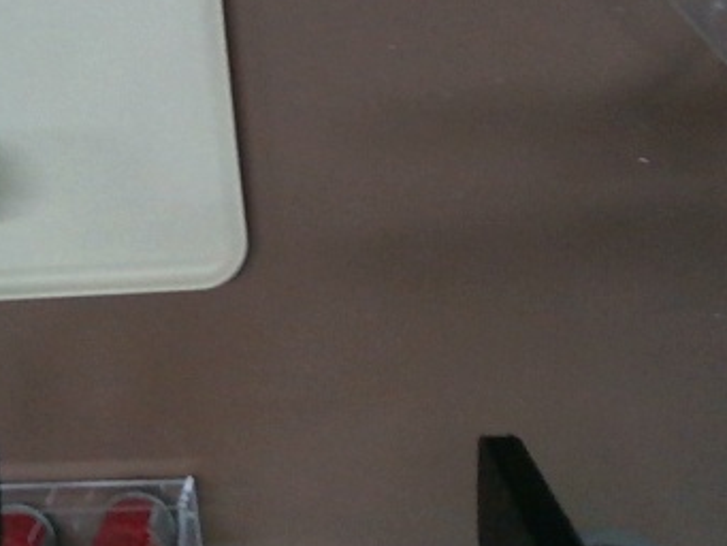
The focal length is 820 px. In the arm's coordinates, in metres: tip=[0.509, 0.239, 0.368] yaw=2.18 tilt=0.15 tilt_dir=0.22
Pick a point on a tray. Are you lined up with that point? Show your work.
Tray: at (71, 11)
Where the gripper would land: (313, 88)
Gap right in the picture ≈ -0.149 m
Gap up in the picture ≈ 0.050 m
Picture right, in the arm's axes = (cos(yaw), sin(yaw)) = (cos(2.18), sin(2.18)) = (-0.572, 0.820)
Picture up, in the arm's axes = (-sin(yaw), cos(yaw)) = (-0.820, -0.572)
Move = gap right * picture right + gap up * picture up = -0.149 * (-0.572, 0.820) + 0.050 * (-0.820, -0.572) = (0.044, -0.151) m
Target = tip + move = (0.509, 0.239) + (0.044, -0.151) = (0.553, 0.088) m
Distance to move = sqrt(0.044^2 + (-0.151)^2) = 0.157 m
Lined up (within 0.02 m)? 0.157 >= 0.02, so no
